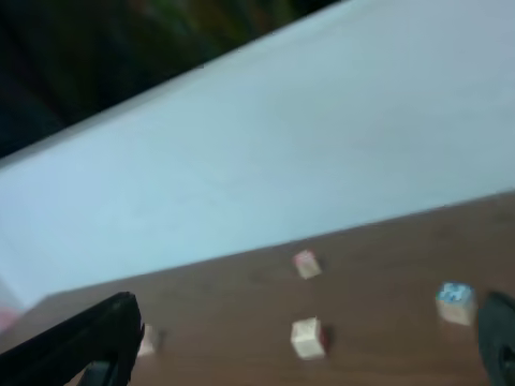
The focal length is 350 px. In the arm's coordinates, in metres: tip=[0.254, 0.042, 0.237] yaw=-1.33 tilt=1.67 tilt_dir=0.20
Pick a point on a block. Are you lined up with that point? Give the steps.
Block: at (455, 298)
Spot straight below the gripper: below the image
Error right in the image ≈ 0.084 m
Error up in the image ≈ 0.235 m
Image right, in the arm's axes = (cos(yaw), sin(yaw)) = (cos(-1.33), sin(-1.33)) = (0.238, -0.971)
Image up, in the arm's axes = (-sin(yaw), cos(yaw)) = (0.971, 0.238)
Move = error right * image right + error up * image up = 0.084 * (0.238, -0.971) + 0.235 * (0.971, 0.238) = (0.248, -0.026) m
Goal = tip + move = (0.254, 0.042) + (0.248, -0.026) = (0.502, 0.016) m
Length of the move = sqrt(0.248^2 + (-0.026)^2) = 0.249 m
Lined up (within 0.02 m)? 0.249 >= 0.02, so no
